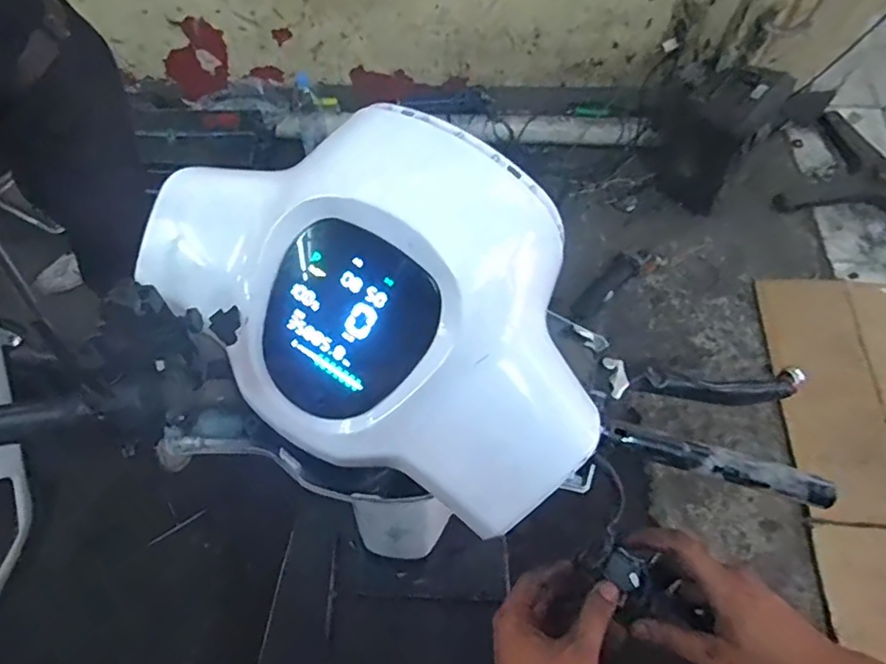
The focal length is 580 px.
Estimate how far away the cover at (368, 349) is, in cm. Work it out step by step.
Endpoints: (186, 167), (505, 533)
Actual span ≈ 32.9 cm
Span in the image = √((505 - 186)² + (533 - 167)²) = 486 px
Distance from the camera = focal length × actual span / span in the image = 580 × 32.9 / 486 = 39.3 cm
